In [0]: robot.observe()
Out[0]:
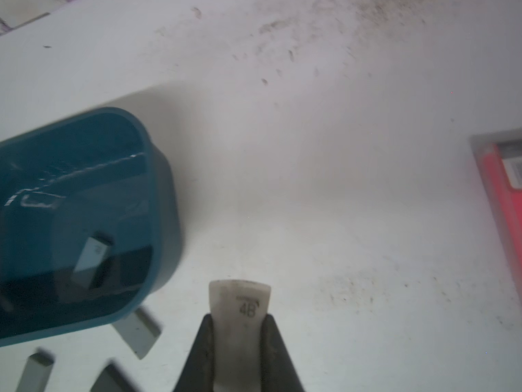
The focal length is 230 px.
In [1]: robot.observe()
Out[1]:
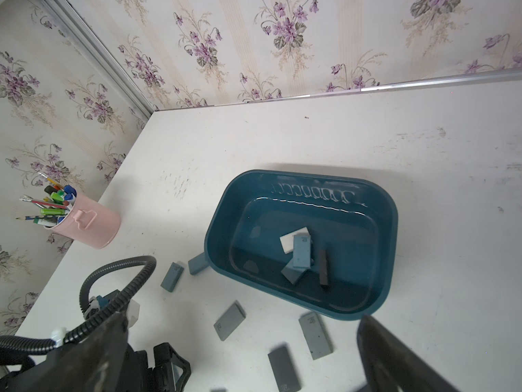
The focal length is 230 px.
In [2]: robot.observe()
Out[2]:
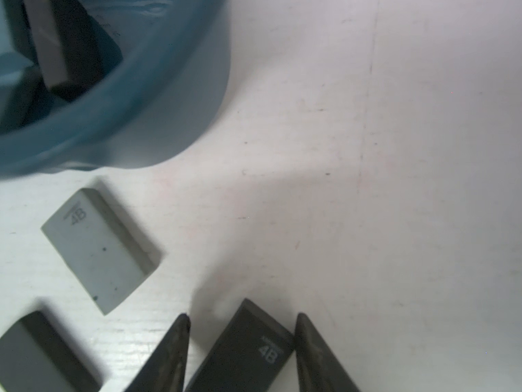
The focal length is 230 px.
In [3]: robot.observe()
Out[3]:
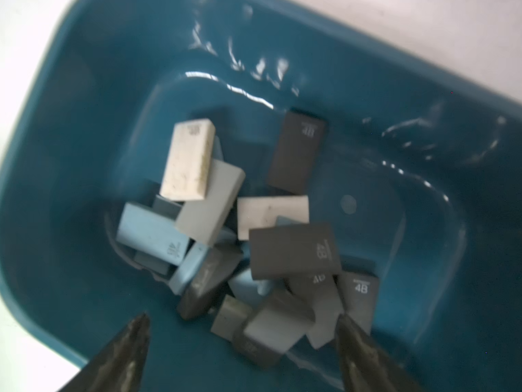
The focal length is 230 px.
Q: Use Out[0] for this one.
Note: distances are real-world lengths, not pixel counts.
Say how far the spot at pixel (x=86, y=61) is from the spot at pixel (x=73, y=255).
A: about 237 mm
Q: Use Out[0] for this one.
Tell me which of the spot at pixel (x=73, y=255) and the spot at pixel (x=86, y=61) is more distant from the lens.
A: the spot at pixel (x=86, y=61)
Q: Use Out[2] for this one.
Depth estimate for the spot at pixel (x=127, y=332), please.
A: about 89 mm
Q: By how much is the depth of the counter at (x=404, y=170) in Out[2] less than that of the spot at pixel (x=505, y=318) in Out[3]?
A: 22 mm
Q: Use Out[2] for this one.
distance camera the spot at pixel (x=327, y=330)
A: about 93 mm
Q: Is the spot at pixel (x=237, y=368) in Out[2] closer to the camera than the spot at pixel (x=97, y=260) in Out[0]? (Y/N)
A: Y
